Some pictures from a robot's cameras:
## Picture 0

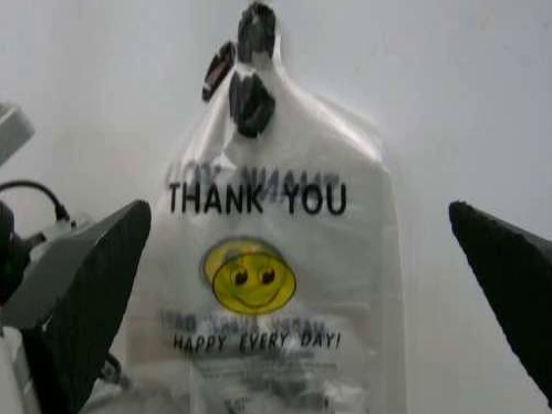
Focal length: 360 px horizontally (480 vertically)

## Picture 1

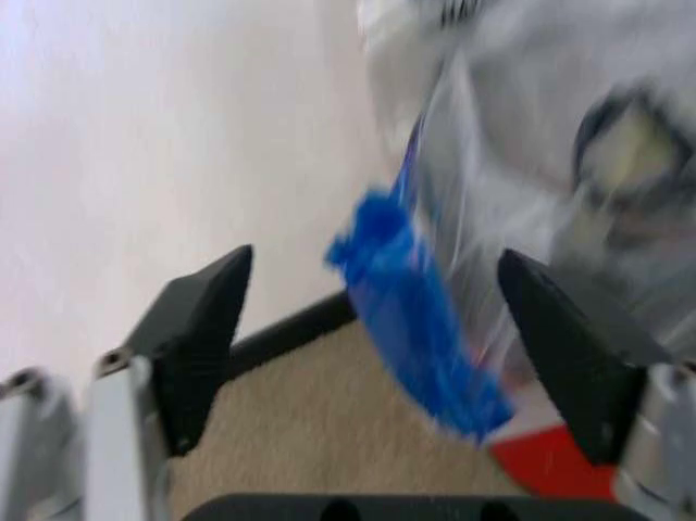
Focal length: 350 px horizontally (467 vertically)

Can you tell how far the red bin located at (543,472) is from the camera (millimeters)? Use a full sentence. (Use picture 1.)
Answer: The red bin located at (543,472) lies at roughly 325 mm from the camera.
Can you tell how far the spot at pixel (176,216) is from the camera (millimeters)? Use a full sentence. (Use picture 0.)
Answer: The spot at pixel (176,216) appears at a camera distance of 451 mm.
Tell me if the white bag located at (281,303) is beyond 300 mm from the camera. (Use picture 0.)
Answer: yes
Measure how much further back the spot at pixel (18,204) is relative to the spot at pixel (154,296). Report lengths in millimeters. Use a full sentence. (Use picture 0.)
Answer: Behind the spot at pixel (154,296), at a greater camera distance, sits the spot at pixel (18,204), by 110 mm.
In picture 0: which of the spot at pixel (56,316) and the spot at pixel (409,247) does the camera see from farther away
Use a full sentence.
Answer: Ranking the spot at pixel (56,316) and the spot at pixel (409,247) by depth, the farther comes out as the spot at pixel (409,247).
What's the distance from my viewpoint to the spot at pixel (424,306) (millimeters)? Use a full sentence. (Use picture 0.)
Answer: Measured from the camera, the spot at pixel (424,306) is 440 mm away.
